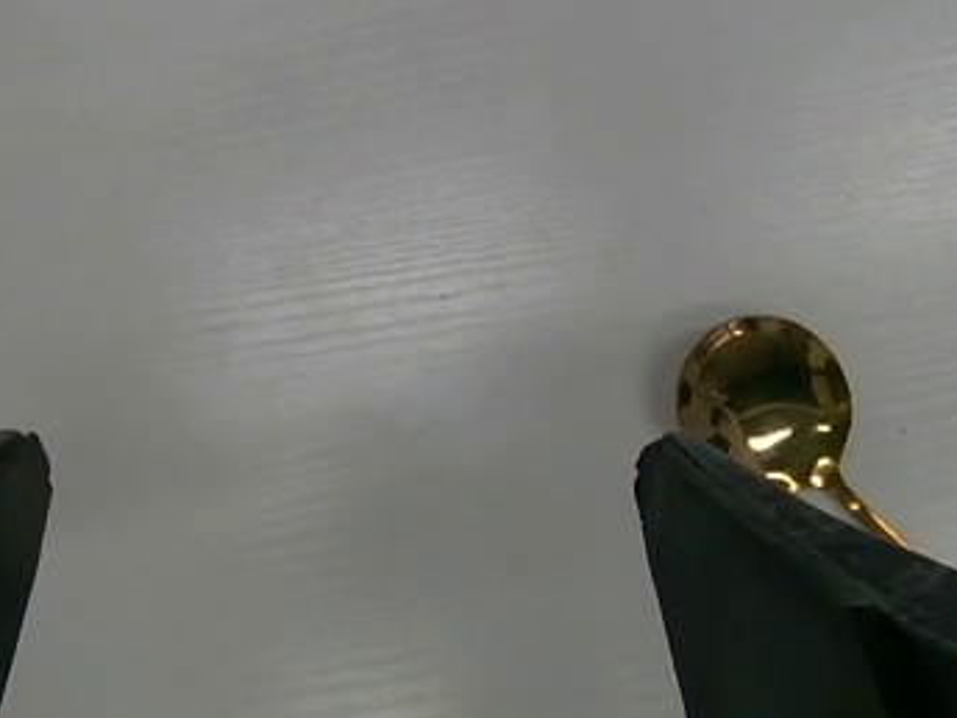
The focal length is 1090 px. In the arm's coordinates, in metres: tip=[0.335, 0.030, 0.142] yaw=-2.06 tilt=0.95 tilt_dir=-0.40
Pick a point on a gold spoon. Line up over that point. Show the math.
Gold spoon: at (766, 391)
Spot straight below the gripper: (426, 417)
Error right in the image ~ 0.079 m
Error up in the image ~ 0.006 m
Image right, in the arm's axes = (cos(yaw), sin(yaw)) = (cos(-2.06), sin(-2.06)) = (-0.470, -0.883)
Image up, in the arm's axes = (-sin(yaw), cos(yaw)) = (0.883, -0.470)
Move = error right * image right + error up * image up = 0.079 * (-0.470, -0.883) + 0.006 * (0.883, -0.470) = (-0.032, -0.073) m
New position = tip + move = (0.335, 0.030) + (-0.032, -0.073) = (0.303, -0.043) m
Distance to move = sqrt((-0.032)**2 + (-0.073)**2) = 0.080 m
Lined up before moving (within 0.02 m)? 0.080 >= 0.02, so no
